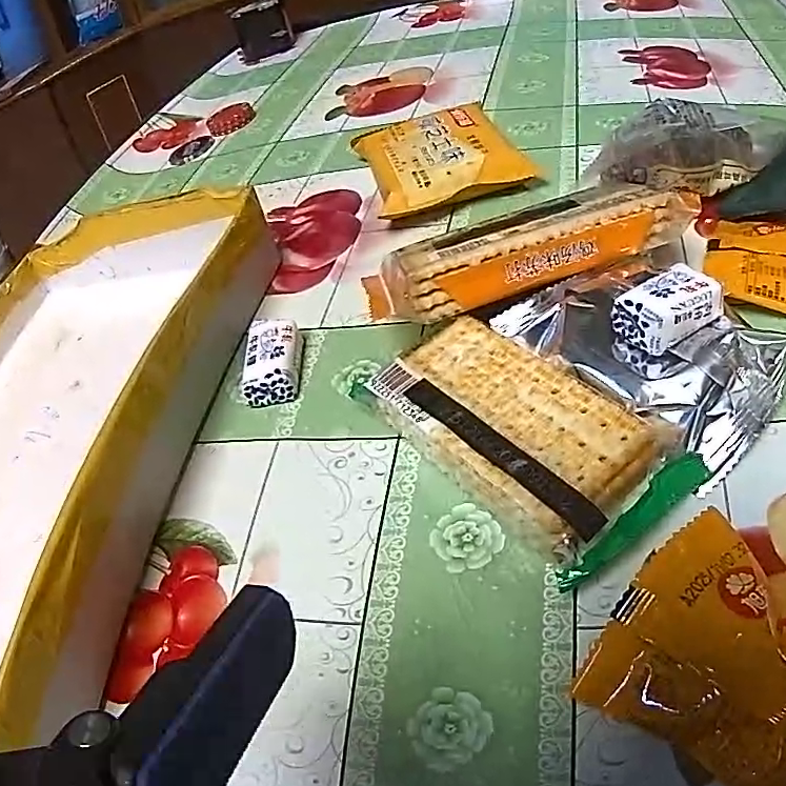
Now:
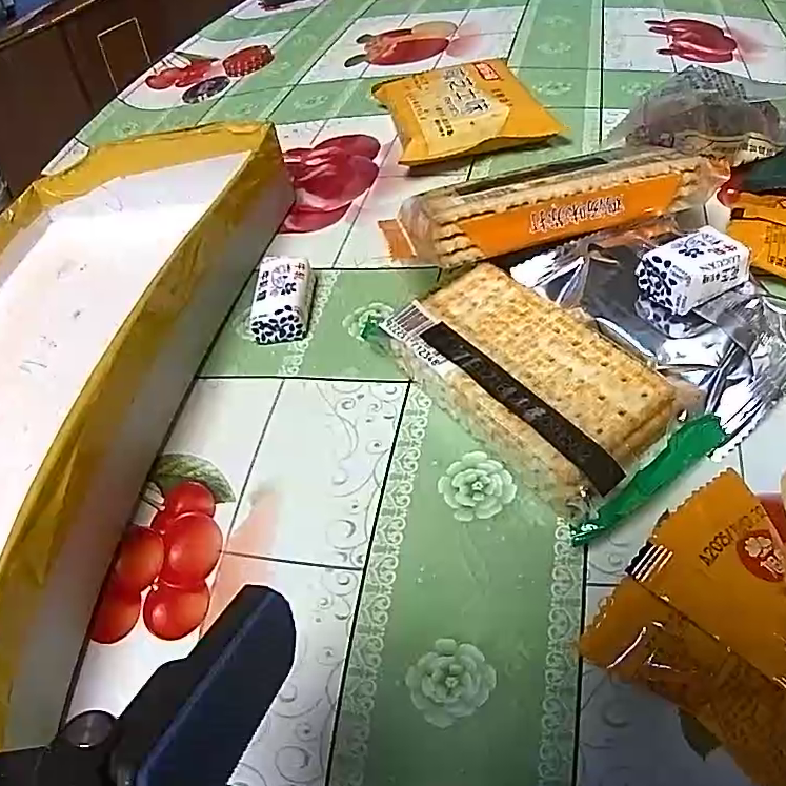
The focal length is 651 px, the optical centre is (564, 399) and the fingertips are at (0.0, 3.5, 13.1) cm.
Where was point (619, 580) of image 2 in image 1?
[607, 624]
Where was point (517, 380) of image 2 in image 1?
[498, 432]
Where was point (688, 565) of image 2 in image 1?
[670, 607]
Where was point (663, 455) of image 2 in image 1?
[645, 496]
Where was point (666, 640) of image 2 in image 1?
[655, 679]
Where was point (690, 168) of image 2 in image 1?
[661, 205]
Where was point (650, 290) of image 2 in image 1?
[625, 334]
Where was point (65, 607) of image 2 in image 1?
[80, 672]
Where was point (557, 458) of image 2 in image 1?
[539, 507]
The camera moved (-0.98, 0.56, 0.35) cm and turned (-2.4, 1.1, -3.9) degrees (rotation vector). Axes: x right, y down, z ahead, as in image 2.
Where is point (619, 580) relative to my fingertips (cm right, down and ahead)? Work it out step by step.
Match in image 1: (607, 624)
Lens distortion: small
With the camera's turn undone = (607, 624) rotated by (2.4, -1.1, 3.9) degrees = (580, 596)
Parallax in x = 580 - 619 = -39 px
Pixels from centre = 580 - 564 = 16 px
Depth = (focal length * move right - pixels from centre * move ahead) / parallax = (651 * (-0.98) - 16 * 0.35) / (-39) = (-637.98 - 5.6) / (-39) = -643.58 / (-39) = 16.5 cm
Right of the camera = (x - centre x) * depth / focal length = (619 - 564) * 16.5 / 651 = 1.4 cm
Down from the camera = (y - centre y) * depth / focal length = (580 - 399) * 16.5 / 651 = 4.6 cm
Offset = (right, down, depth) - fingertips = (1.4, 4.6, 16.5) - (0.0, 3.5, 13.1) = (1.4, 1.1, 3.4) cm
Would the fingertips close on that exact spot? no
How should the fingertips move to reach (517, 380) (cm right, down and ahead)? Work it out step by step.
Match in image 1: (498, 432)
Lens distortion: small
With the camera's turn undone = (498, 432) rotated by (2.4, -1.1, 3.9) degrees = (484, 400)
Parallax in x = 484 - 517 = -33 px
Pixels from centre = 484 - 564 = -80 px
Depth = (focal length * move right - pixels from centre * move ahead) / parallax = (651 * (-0.98) - (-80) * 0.35) / (-33) = (-637.98 - (-28)) / (-33) = -609.98 / (-33) = 18.5 cm
Right of the camera = (x - centre x) * depth / focal length = (517 - 564) * 18.5 / 651 = -1.3 cm
Down from the camera = (y - centre y) * depth / focal length = (380 - 399) * 18.5 / 651 = -0.5 cm
Offset = (right, down, depth) - fingertips = (-1.3, -0.5, 18.5) - (0.0, 3.5, 13.1) = (-1.3, -4.0, 5.4) cm
Would the fingertips close on that exact spot? no
